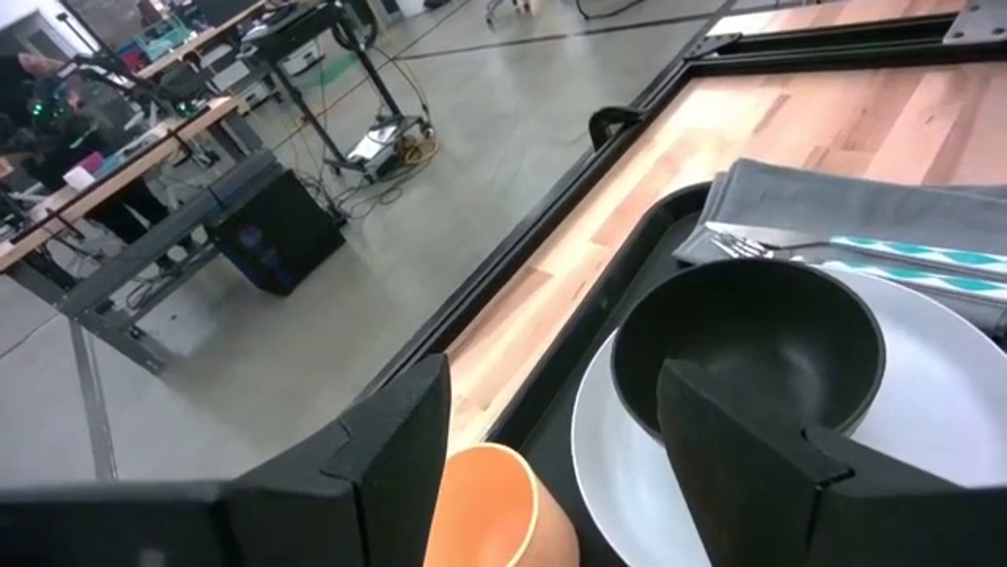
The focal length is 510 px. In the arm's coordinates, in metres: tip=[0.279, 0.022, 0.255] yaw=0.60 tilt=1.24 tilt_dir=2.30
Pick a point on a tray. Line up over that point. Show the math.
Tray: pixel (532, 424)
Going straight down, the gripper lands: below the picture
Gap right in the picture ≈ -0.081 m
Gap up in the picture ≈ 0.175 m
Picture right, in the arm's axes = (cos(yaw), sin(yaw)) = (cos(0.60), sin(0.60)) = (0.825, 0.565)
Picture up, in the arm's axes = (-sin(yaw), cos(yaw)) = (-0.565, 0.825)
Move = gap right · picture right + gap up · picture up = -0.081 · (0.825, 0.565) + 0.175 · (-0.565, 0.825) = (-0.166, 0.099) m
New position = tip + move = (0.279, 0.022) + (-0.166, 0.099) = (0.113, 0.121) m
Distance to move = √((-0.166)² + 0.099²) = 0.193 m
Lined up before the move (within 0.02 m)? 0.193 ≥ 0.02, so no
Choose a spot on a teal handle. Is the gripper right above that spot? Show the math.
Teal handle: pixel (941, 257)
Going straight down, the gripper lands: below the picture
Gap right in the picture ≈ 0.236 m
Gap up in the picture ≈ 0.215 m
Picture right, in the arm's axes = (cos(yaw), sin(yaw)) = (cos(0.60), sin(0.60)) = (0.825, 0.565)
Picture up, in the arm's axes = (-sin(yaw), cos(yaw)) = (-0.565, 0.825)
Move = gap right · picture right + gap up · picture up = 0.236 · (0.825, 0.565) + 0.215 · (-0.565, 0.825) = (0.073, 0.311) m
New position = tip + move = (0.279, 0.022) + (0.073, 0.311) = (0.352, 0.333) m
Distance to move = √(0.073² + 0.311²) = 0.319 m
Lined up (within 0.02 m)? 0.319 ≥ 0.02, so no
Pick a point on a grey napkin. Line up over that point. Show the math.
Grey napkin: pixel (763, 196)
Going straight down, the gripper lands: below the picture
Gap right in the picture ≈ 0.158 m
Gap up in the picture ≈ 0.333 m
Picture right, in the arm's axes = (cos(yaw), sin(yaw)) = (cos(0.60), sin(0.60)) = (0.825, 0.565)
Picture up, in the arm's axes = (-sin(yaw), cos(yaw)) = (-0.565, 0.825)
Move = gap right · picture right + gap up · picture up = 0.158 · (0.825, 0.565) + 0.333 · (-0.565, 0.825) = (-0.058, 0.364) m
New position = tip + move = (0.279, 0.022) + (-0.058, 0.364) = (0.221, 0.386) m
Distance to move = √((-0.058)² + 0.364²) = 0.369 m
Lined up before the move (within 0.02 m)? 0.369 ≥ 0.02, so no
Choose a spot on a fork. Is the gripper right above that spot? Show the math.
Fork: pixel (977, 290)
Going straight down, the gripper lands: below the picture
Gap right in the picture ≈ 0.235 m
Gap up in the picture ≈ 0.179 m
Picture right, in the arm's axes = (cos(yaw), sin(yaw)) = (cos(0.60), sin(0.60)) = (0.825, 0.565)
Picture up, in the arm's axes = (-sin(yaw), cos(yaw)) = (-0.565, 0.825)
Move = gap right · picture right + gap up · picture up = 0.235 · (0.825, 0.565) + 0.179 · (-0.565, 0.825) = (0.093, 0.280) m
New position = tip + move = (0.279, 0.022) + (0.093, 0.280) = (0.372, 0.302) m
Distance to move = √(0.093² + 0.280²) = 0.295 m
Lined up (within 0.02 m)? 0.295 ≥ 0.02, so no
